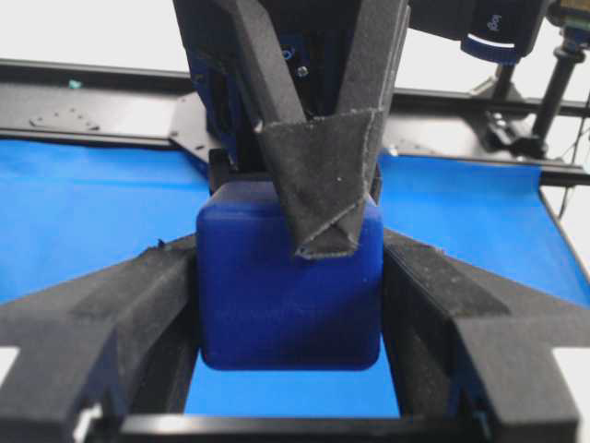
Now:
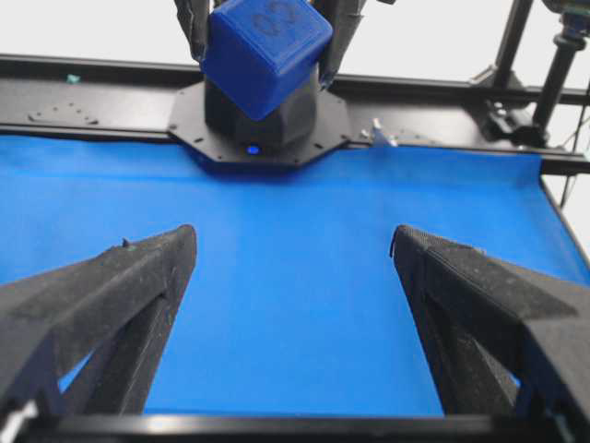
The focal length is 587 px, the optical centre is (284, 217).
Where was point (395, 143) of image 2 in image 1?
[395, 153]
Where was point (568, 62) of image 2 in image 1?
[567, 74]
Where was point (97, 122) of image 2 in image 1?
[98, 128]
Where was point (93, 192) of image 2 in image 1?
[93, 198]
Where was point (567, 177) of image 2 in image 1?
[566, 189]
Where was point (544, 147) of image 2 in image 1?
[543, 158]
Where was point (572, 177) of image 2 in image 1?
[570, 189]
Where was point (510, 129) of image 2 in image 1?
[509, 140]
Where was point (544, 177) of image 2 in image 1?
[543, 188]
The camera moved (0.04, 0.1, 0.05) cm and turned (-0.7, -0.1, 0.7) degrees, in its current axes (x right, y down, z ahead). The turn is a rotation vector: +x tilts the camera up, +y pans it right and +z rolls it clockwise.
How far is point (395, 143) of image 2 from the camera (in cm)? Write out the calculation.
Match in image 1: (395, 153)
Lens distortion: small
Corrected for the turn = (395, 153) rotated by (0.7, 0.1, -0.7) degrees = (395, 144)
Parallax in y = 144 - 143 = 1 px, too small to triangulate
Depth by eye ~ 62.9 cm
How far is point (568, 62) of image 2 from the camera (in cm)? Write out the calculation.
Match in image 1: (567, 74)
Lens distortion: small
Corrected for the turn = (567, 74) rotated by (0.7, 0.1, -0.7) degrees = (567, 63)
Parallax in x = 567 - 568 = -1 px, too small to triangulate
Depth by eye ~ 65.6 cm
